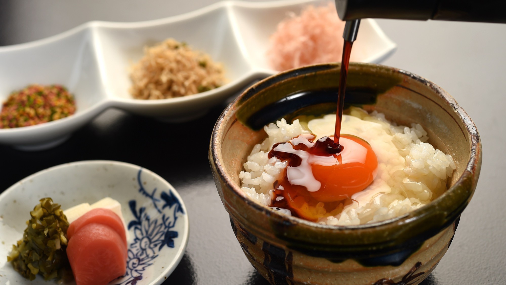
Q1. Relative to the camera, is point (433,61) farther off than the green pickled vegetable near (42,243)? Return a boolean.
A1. True

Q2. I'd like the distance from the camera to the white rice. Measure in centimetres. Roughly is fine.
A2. It's about 29 cm away.

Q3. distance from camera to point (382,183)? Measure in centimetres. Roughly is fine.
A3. Approximately 29 cm.

